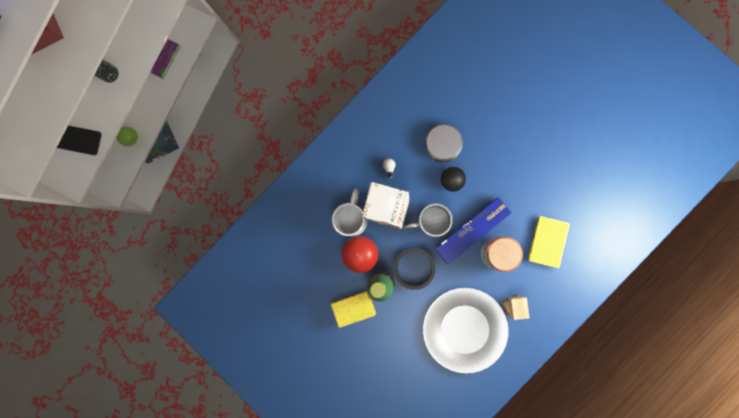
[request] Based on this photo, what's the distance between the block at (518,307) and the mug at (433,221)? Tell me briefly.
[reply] Measured point to point, the block at (518,307) and the mug at (433,221) are 0.27 metres apart.
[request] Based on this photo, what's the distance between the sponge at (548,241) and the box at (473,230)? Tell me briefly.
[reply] Measured point to point, the sponge at (548,241) and the box at (473,230) are 0.17 metres apart.
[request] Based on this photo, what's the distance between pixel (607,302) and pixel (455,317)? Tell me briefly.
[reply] Measured point to point, pixel (607,302) and pixel (455,317) are 0.72 metres apart.
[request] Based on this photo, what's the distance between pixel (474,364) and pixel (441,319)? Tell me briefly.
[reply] Measured point to point, pixel (474,364) and pixel (441,319) are 0.12 metres apart.
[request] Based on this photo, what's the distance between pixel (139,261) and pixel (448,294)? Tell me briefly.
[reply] Measured point to point, pixel (139,261) and pixel (448,294) are 1.29 metres apart.
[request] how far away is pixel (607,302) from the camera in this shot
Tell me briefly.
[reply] Pixel (607,302) is at a depth of 1.70 metres.
